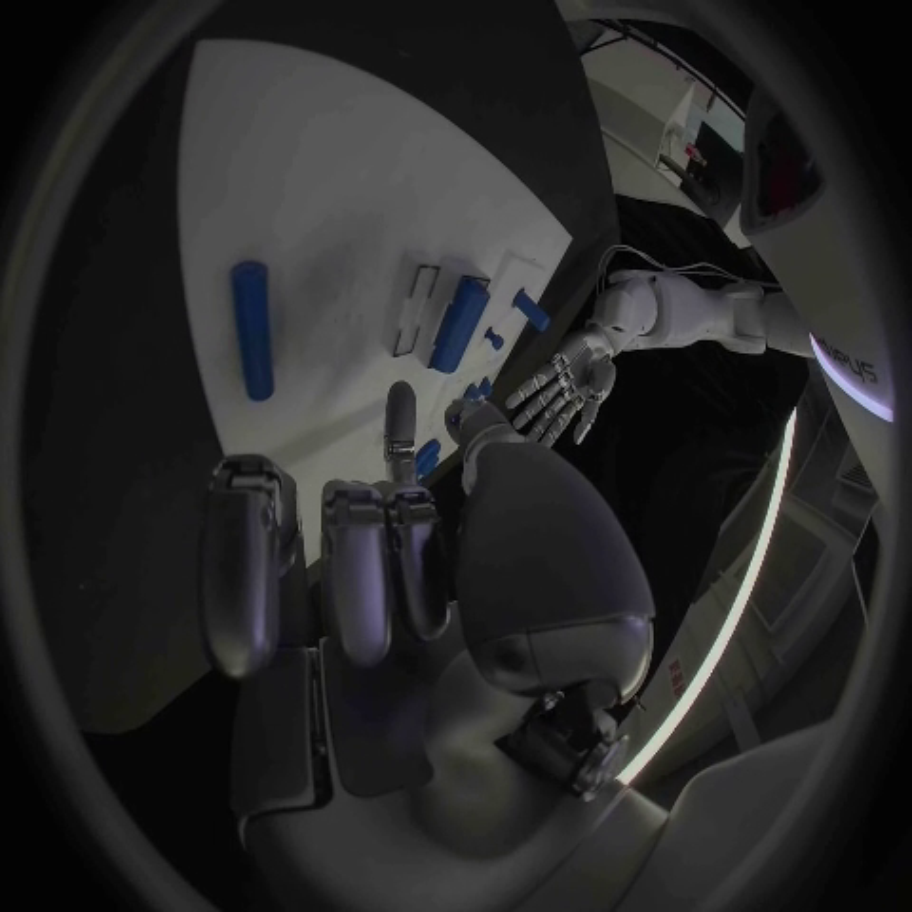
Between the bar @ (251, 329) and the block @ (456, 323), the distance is 13.5cm.
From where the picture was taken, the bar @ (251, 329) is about 7.9cm away.
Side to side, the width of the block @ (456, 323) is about 2.5cm.
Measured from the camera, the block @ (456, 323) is 17.8cm away.
